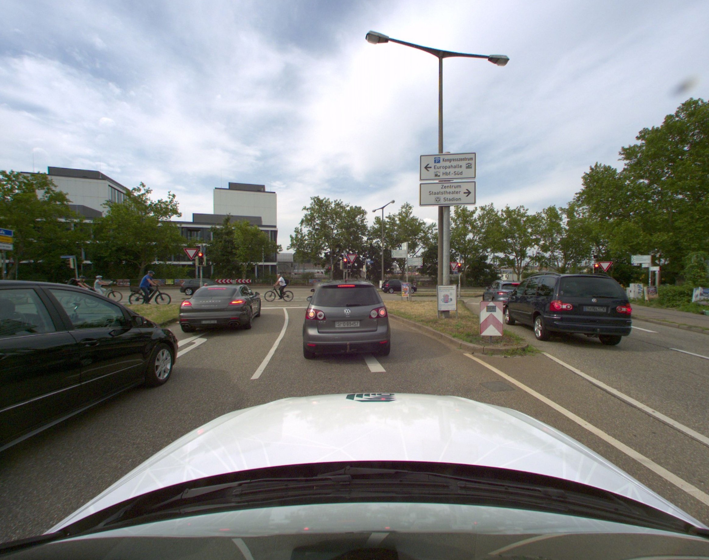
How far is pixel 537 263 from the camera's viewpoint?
59925 mm

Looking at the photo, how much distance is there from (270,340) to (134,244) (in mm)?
37856

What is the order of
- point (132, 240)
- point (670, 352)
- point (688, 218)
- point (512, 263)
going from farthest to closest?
point (512, 263) > point (132, 240) > point (688, 218) > point (670, 352)

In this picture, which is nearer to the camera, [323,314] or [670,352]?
[323,314]

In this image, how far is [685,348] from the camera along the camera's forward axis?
6645mm

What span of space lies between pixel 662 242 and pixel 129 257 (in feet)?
198

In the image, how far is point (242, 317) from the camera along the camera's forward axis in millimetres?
8692

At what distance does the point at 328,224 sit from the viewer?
143 feet

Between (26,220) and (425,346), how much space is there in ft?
146

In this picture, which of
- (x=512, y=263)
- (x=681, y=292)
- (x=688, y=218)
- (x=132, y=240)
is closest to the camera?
(x=681, y=292)

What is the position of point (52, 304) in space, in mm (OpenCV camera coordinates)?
(-3022, 240, 3097)

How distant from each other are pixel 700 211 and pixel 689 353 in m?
36.6

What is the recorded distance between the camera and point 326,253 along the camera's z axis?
4631 cm

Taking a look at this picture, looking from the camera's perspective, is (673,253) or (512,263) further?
(512,263)

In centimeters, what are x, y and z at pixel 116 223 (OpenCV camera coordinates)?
(-2689, -630, 3475)

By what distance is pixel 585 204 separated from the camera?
40366 millimetres

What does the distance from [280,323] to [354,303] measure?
15.7 feet

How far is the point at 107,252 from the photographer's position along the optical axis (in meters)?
35.6

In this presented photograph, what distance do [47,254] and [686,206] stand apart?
74.6 metres

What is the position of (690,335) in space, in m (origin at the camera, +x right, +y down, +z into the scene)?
(10.53, 1.70, 8.81)

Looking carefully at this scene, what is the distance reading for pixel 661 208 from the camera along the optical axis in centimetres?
3071

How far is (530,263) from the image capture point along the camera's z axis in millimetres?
54901

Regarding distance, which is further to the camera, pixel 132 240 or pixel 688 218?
pixel 132 240
